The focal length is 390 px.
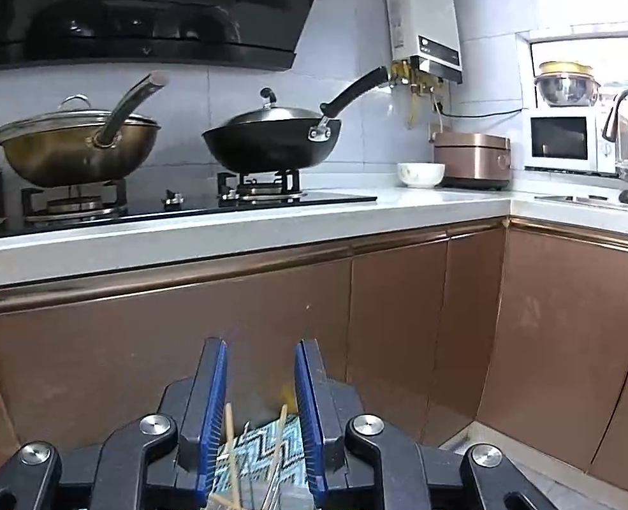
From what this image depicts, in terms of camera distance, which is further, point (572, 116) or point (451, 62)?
point (451, 62)

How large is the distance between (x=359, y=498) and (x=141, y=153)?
71.3 centimetres

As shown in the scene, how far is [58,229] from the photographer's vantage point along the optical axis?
47.1cm

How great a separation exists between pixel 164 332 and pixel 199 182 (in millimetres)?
669

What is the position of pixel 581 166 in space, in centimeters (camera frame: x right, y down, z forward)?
(102.3, -32.2, 121.3)

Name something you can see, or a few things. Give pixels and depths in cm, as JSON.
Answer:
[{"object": "lidded pan", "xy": [73, 144], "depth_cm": 52.9}, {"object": "counter", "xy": [188, 236], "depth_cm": 48.5}, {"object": "wok", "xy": [271, 141], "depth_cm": 77.0}]

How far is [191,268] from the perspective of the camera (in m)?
0.500

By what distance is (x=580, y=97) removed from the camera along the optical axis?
1162 millimetres

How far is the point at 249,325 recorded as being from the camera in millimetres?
571

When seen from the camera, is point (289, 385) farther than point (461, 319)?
No

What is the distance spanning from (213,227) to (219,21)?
27.68 inches

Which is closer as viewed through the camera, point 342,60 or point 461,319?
point 461,319

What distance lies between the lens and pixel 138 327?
0.468 meters

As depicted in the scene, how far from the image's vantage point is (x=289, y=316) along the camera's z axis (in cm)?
61.1

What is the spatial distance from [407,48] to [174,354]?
135.8cm

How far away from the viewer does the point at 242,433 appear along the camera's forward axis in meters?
0.603

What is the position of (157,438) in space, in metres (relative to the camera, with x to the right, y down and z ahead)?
(-0.031, 0.039, 0.071)

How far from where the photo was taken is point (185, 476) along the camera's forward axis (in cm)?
6.6
